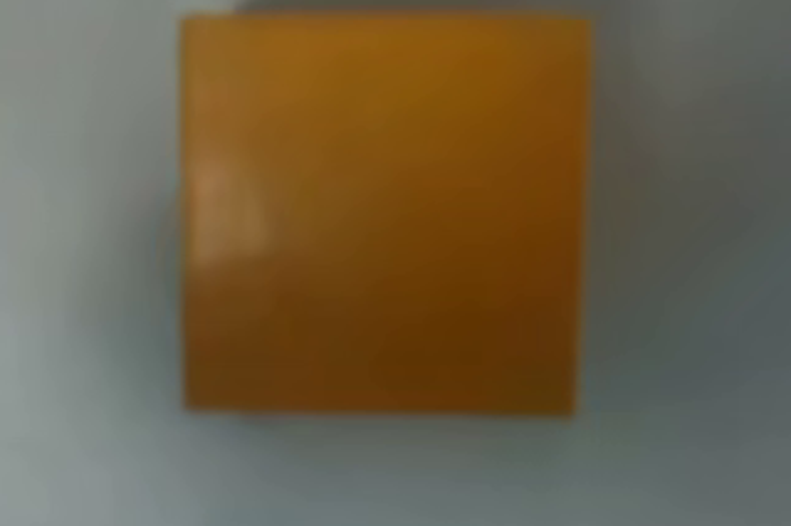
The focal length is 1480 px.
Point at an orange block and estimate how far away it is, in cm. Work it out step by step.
Location: (386, 166)
Opposite edges: (183, 211), (581, 215)
Apparent size = √((581 - 183)² + (215 - 211)²) = 398 px
Physical size ≈ 4.2 cm
Distance from the camera = focal length × physical size / apparent size = 1480 × 4.2 / 398 = 15.6 cm
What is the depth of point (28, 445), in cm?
20.4
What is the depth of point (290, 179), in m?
0.16
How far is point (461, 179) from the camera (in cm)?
15.7
